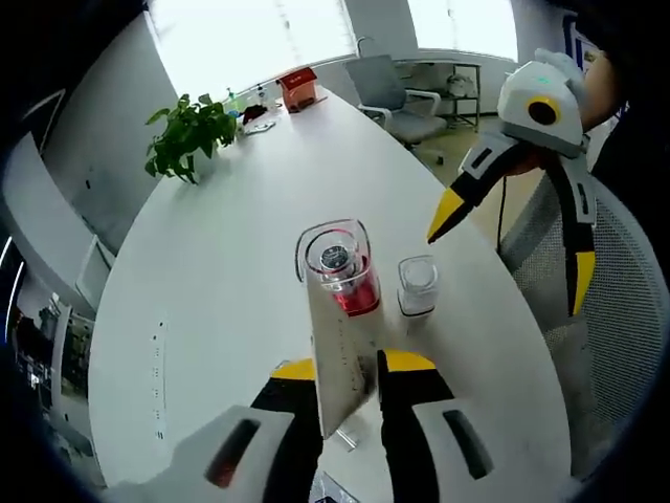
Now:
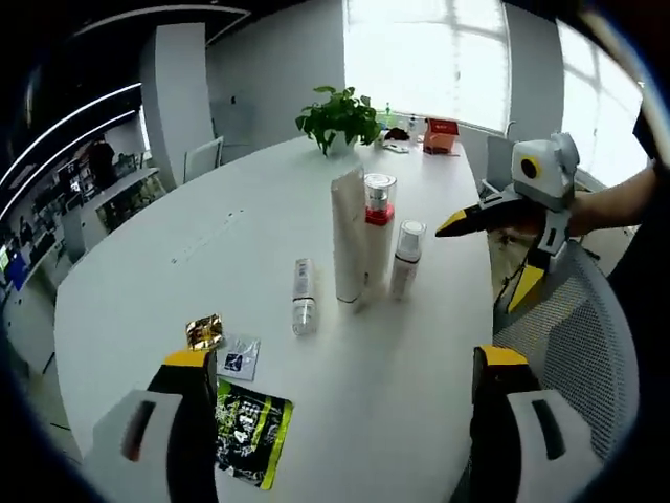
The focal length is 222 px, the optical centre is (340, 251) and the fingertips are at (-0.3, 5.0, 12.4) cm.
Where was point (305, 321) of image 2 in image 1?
[350, 441]
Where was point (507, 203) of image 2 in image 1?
[502, 156]
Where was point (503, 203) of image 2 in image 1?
[498, 159]
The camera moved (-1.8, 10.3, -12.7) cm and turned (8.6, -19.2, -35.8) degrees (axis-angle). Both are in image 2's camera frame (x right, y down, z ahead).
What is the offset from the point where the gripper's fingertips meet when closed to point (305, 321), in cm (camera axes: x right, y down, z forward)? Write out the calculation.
In image 1: (350, 441)
Lens distortion: too large to triangulate
Estimated depth ~ 26.1 cm
Right of the camera ~ -4.3 cm
Down from the camera ~ 8.6 cm
From the fingertips = (right, down, depth) - fingertips = (-4.3, 8.6, 26.1) - (-0.3, 5.0, 12.4) = (-4.0, 3.6, 13.7) cm
Between the fingers? no
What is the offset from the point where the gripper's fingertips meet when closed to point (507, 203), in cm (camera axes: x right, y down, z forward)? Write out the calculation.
In image 1: (502, 156)
Lens distortion: too large to triangulate
Estimated depth ~ 20.6 cm
Right of the camera ~ 20.1 cm
Down from the camera ~ -5.7 cm
From the fingertips = (right, down, depth) - fingertips = (20.1, -5.7, 20.6) - (-0.3, 5.0, 12.4) = (20.4, -10.7, 8.2) cm
Between the fingers? no
